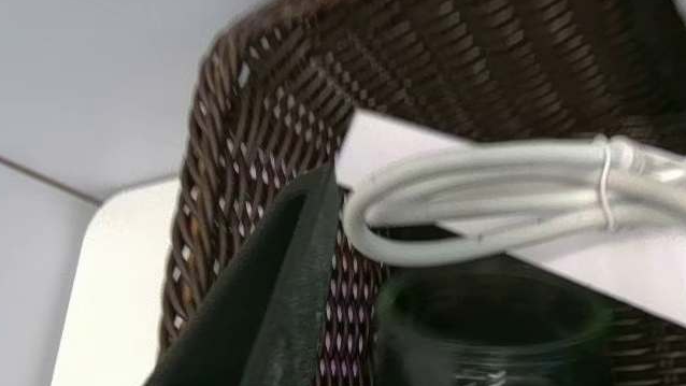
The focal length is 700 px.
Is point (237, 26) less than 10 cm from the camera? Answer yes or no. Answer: No
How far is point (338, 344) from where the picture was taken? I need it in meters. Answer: 0.261 m
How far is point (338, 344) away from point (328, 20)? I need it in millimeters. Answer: 120 mm
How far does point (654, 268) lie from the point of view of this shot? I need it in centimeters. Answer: 18.3 cm
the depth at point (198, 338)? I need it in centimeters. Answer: 9.3 cm
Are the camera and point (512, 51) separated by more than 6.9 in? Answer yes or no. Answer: Yes
